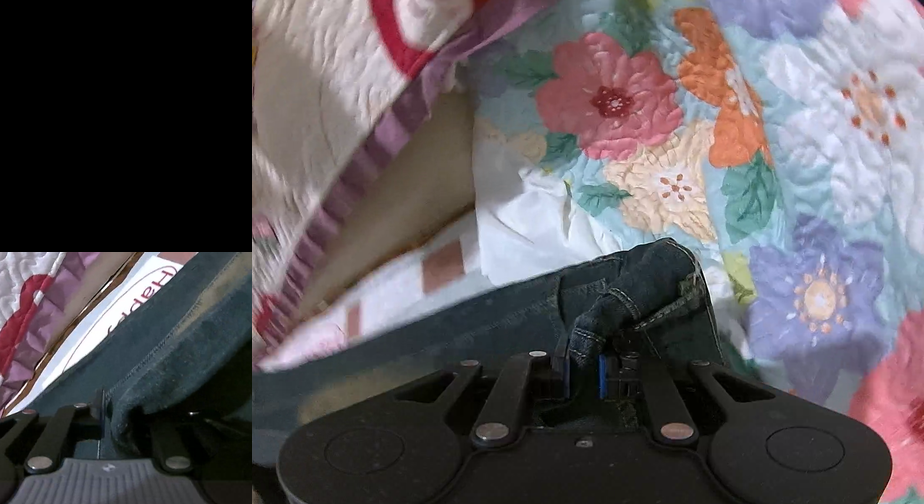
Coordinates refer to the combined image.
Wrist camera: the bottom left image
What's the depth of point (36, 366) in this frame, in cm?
Around 41.3 cm.
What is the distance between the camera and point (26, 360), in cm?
38.9 cm, roughly.
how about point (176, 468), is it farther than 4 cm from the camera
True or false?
True
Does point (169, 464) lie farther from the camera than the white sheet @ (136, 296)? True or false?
False
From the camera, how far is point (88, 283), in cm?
Roughly 36.9 cm from the viewpoint.
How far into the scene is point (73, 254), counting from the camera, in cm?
Estimated at 31.8 cm.
